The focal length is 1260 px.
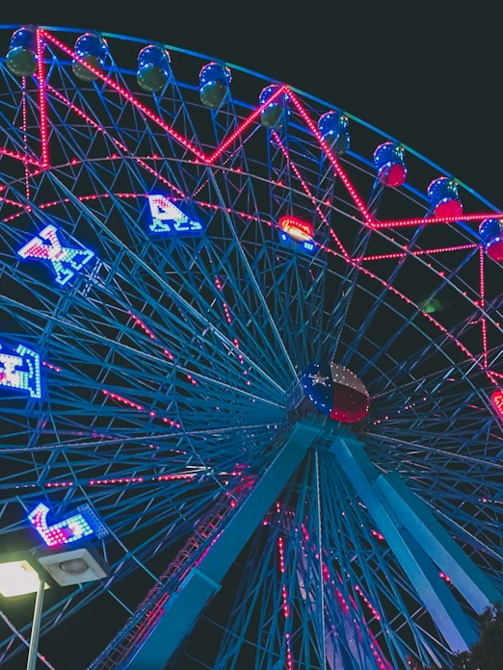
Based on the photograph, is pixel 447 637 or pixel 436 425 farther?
pixel 436 425

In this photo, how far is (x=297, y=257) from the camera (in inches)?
843

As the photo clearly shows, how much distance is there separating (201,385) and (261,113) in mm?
5368

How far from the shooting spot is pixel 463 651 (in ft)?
55.5

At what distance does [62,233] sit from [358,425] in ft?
18.5

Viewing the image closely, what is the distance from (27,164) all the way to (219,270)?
11.6 ft

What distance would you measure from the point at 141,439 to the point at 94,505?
1289mm

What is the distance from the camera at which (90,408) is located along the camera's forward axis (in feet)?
61.9

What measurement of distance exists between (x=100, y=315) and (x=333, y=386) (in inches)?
150

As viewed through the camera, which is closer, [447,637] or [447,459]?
[447,637]

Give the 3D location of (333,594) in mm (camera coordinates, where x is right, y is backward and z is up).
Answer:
(1319, -19855, -4141)

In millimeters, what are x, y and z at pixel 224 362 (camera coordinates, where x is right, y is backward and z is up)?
(-434, -19928, -436)

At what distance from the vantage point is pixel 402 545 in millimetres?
18888

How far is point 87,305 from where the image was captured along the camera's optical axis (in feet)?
62.8

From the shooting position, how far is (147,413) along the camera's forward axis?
63.3 feet

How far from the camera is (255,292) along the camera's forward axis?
20381 millimetres

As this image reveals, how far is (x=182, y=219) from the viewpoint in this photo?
20912mm

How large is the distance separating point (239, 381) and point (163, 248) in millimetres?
2552

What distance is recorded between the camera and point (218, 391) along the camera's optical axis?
19.9 m

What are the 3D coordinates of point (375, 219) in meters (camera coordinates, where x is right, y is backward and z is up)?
(2.23, -22.98, 2.06)
